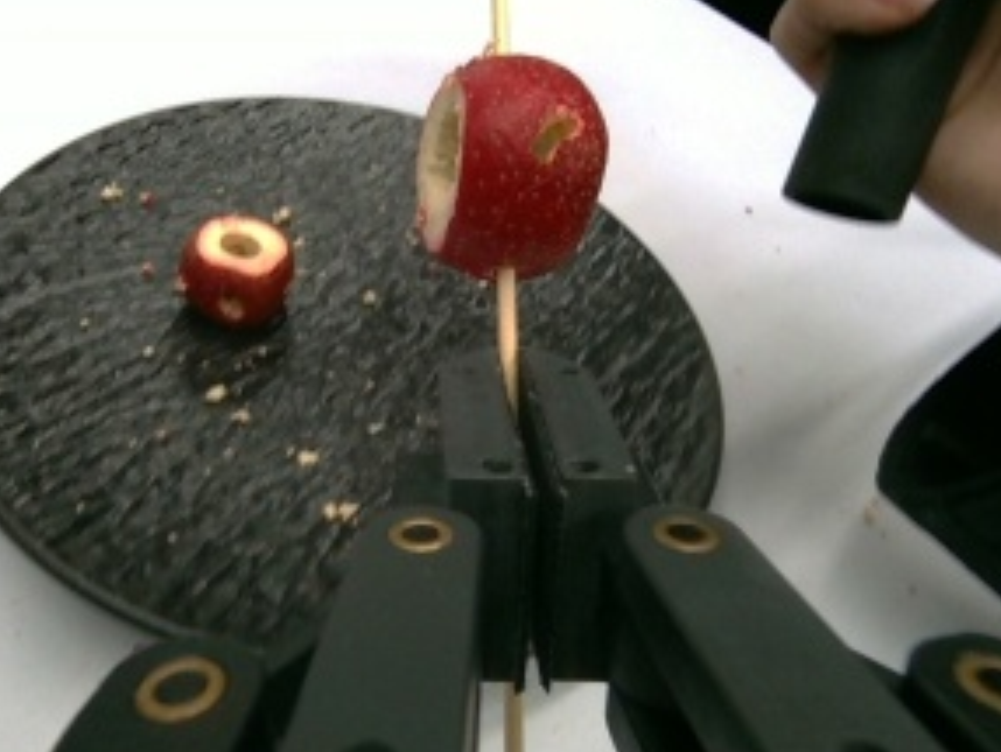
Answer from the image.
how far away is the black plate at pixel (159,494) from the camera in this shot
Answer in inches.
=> 6.5 inches, roughly.
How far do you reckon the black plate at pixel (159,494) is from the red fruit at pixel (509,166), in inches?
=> Approximately 4.5 inches.
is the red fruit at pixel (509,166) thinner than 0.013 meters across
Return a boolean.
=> false
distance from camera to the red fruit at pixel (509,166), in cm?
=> It's roughly 9.2 centimeters from the lens.
